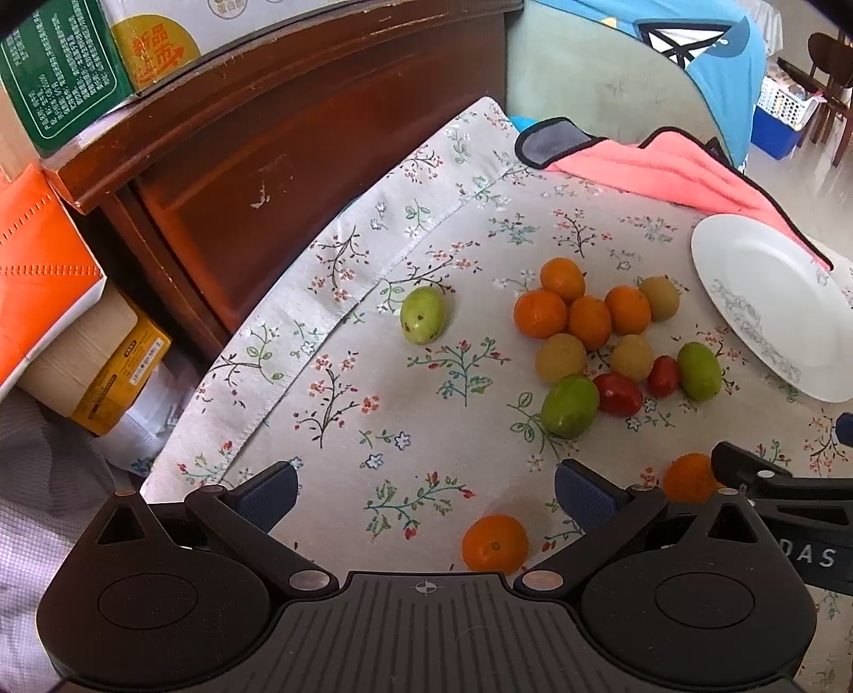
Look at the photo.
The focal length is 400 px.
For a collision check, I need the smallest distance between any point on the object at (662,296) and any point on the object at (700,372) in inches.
1.2
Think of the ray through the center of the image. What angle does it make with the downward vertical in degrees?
36
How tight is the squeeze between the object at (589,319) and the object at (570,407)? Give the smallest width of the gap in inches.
1.1
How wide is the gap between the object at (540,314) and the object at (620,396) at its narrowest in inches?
1.4
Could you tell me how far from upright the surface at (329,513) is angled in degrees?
90
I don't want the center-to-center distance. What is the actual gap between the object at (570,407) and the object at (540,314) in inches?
1.3
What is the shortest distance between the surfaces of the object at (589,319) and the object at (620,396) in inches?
0.8
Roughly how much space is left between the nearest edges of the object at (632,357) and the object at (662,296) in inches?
1.4
